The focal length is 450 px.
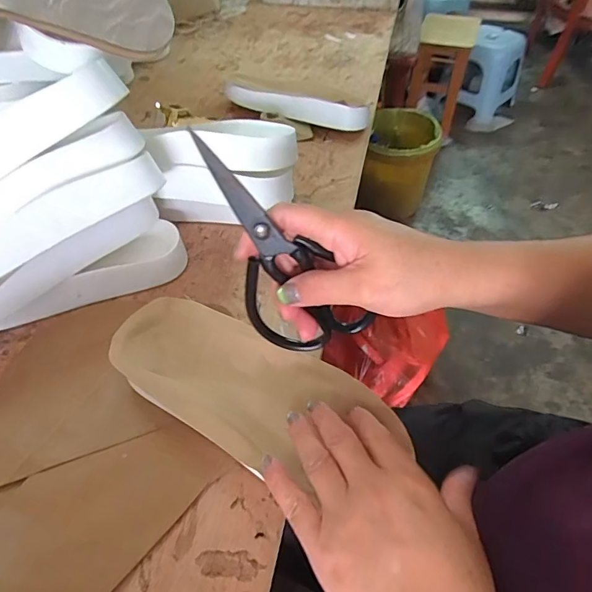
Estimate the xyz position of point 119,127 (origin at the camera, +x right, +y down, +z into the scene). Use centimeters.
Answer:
(-15.2, -14.5, 38.7)

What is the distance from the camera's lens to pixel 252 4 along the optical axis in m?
1.020

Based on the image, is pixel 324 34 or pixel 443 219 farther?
pixel 443 219

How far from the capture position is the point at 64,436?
1.104ft

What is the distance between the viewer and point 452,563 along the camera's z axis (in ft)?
0.706

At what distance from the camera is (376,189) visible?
57.36 inches

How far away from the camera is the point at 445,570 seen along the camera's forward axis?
0.213 m

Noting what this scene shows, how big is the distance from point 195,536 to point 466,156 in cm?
191.0

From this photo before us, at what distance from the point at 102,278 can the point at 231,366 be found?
16.1cm

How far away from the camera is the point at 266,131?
470mm

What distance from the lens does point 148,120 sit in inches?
26.91

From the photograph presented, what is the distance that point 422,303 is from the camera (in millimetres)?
267

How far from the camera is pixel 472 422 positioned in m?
0.469

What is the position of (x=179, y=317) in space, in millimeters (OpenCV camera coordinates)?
(-97, 18, 375)

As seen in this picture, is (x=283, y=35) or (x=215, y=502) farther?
(x=283, y=35)

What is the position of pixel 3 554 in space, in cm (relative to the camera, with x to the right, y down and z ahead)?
(-18.1, 16.0, 27.8)

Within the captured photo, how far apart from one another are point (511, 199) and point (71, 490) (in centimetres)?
177.1

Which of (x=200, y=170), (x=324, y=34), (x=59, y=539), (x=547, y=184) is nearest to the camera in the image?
(x=59, y=539)

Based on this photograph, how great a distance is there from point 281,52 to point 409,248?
2.385ft

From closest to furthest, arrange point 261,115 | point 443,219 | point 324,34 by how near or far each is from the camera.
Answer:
point 261,115, point 324,34, point 443,219

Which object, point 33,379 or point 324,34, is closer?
point 33,379

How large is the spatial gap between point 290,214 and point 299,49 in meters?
0.704

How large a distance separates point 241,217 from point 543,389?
3.738 ft
